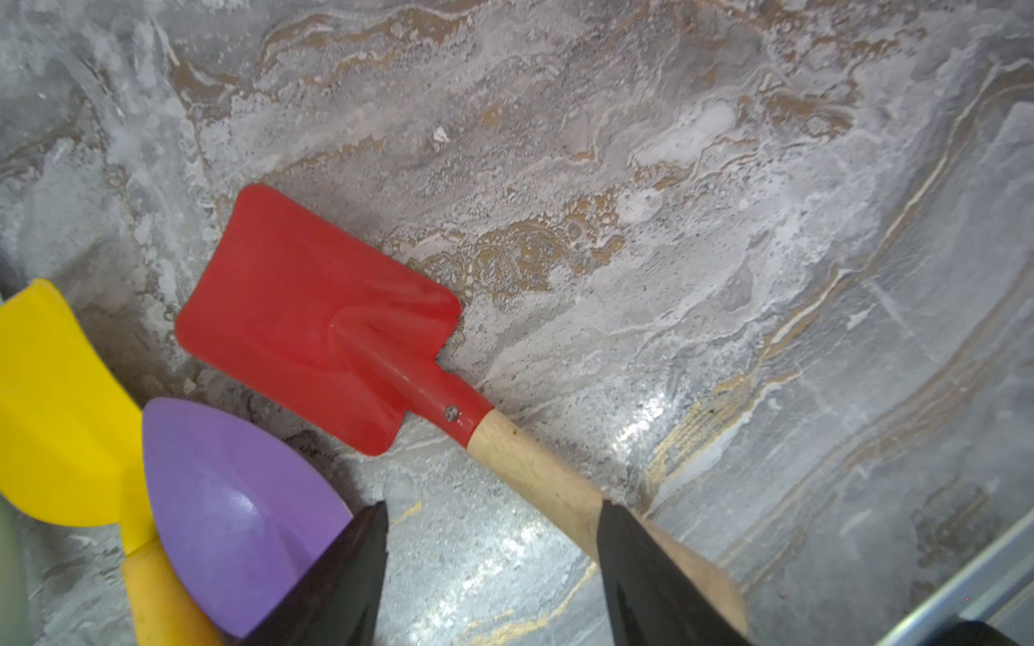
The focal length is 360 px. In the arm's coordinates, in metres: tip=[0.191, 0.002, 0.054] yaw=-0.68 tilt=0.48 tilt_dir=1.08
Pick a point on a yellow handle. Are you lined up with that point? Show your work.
Yellow handle: at (170, 622)
Going straight down, the gripper lands at: (506, 478)
Gap right in the image ≈ -0.129 m
Gap up in the image ≈ -0.060 m
Image right, in the arm's axes = (cos(yaw), sin(yaw)) = (cos(-0.68), sin(-0.68)) = (0.778, -0.629)
Image up, in the arm's axes = (-sin(yaw), cos(yaw)) = (0.629, 0.778)
Move = gap right · image right + gap up · image up = -0.129 · (0.778, -0.629) + (-0.060) · (0.629, 0.778) = (-0.138, 0.034) m
New position = tip + move = (0.191, 0.002) + (-0.138, 0.034) = (0.053, 0.036) m
Distance to move = √((-0.138)² + 0.034²) = 0.142 m
Lined up (within 0.02 m)? 0.142 ≥ 0.02, so no
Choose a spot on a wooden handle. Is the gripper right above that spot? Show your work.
Wooden handle: at (561, 494)
Going straight down, the gripper lands at: (506, 478)
Gap right in the image ≈ 0.018 m
Gap up in the image ≈ -0.002 m
Image right, in the arm's axes = (cos(yaw), sin(yaw)) = (cos(-0.68), sin(-0.68)) = (0.778, -0.629)
Image up, in the arm's axes = (-sin(yaw), cos(yaw)) = (0.629, 0.778)
Move = gap right · image right + gap up · image up = 0.018 · (0.778, -0.629) + (-0.002) · (0.629, 0.778) = (0.013, -0.013) m
New position = tip + move = (0.191, 0.002) + (0.013, -0.013) = (0.204, -0.011) m
Distance to move = √(0.013² + (-0.013)²) = 0.018 m
Lined up (within 0.02 m)? 0.018 < 0.02, so yes
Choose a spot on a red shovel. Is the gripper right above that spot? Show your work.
Red shovel: at (307, 315)
Going straight down, the gripper lands at: (506, 478)
Gap right in the image ≈ -0.079 m
Gap up in the image ≈ 0.051 m
Image right, in the arm's axes = (cos(yaw), sin(yaw)) = (cos(-0.68), sin(-0.68)) = (0.778, -0.629)
Image up, in the arm's axes = (-sin(yaw), cos(yaw)) = (0.629, 0.778)
Move = gap right · image right + gap up · image up = -0.079 · (0.778, -0.629) + 0.051 · (0.629, 0.778) = (-0.029, 0.089) m
New position = tip + move = (0.191, 0.002) + (-0.029, 0.089) = (0.162, 0.091) m
Distance to move = √((-0.029)² + 0.089²) = 0.094 m
Lined up (within 0.02 m)? 0.094 ≥ 0.02, so no
